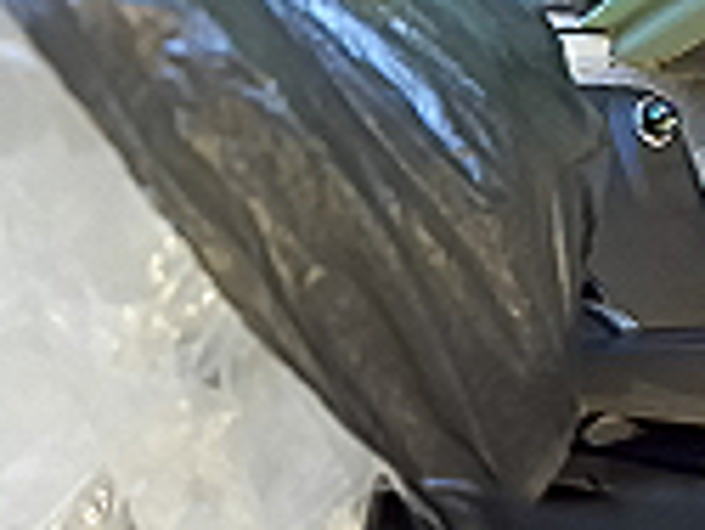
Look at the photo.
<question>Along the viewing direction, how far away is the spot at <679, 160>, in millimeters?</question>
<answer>602</answer>
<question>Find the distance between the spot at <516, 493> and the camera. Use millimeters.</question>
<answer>127</answer>
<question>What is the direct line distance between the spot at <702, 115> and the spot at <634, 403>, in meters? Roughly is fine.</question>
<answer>1.01</answer>
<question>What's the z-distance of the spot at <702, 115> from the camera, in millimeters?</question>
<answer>998</answer>
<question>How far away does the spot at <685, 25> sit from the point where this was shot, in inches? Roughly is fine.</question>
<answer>33</answer>
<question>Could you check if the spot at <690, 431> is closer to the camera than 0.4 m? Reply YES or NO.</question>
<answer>YES</answer>
